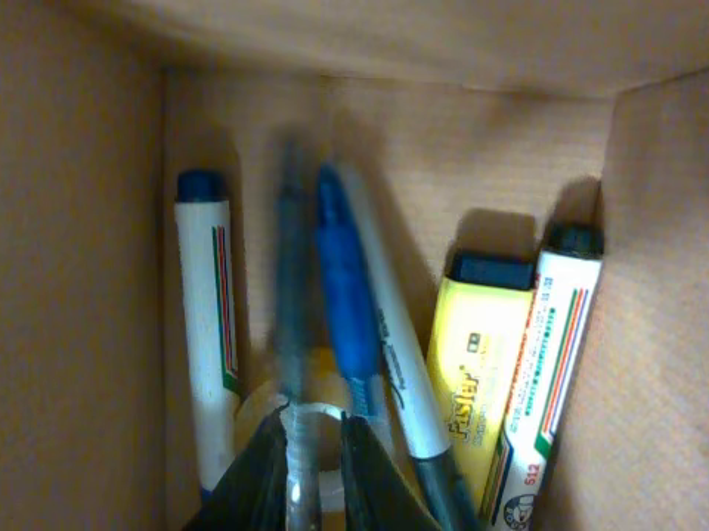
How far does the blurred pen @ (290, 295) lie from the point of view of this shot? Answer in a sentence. The blurred pen @ (290, 295) lies at roughly 15 cm from the camera.
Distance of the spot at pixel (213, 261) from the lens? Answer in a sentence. The spot at pixel (213, 261) lies at roughly 13 cm from the camera.
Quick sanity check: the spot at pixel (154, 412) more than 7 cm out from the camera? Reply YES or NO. YES
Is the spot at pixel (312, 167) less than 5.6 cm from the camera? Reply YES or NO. NO
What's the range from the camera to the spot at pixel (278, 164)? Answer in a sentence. The depth of the spot at pixel (278, 164) is 14 cm.
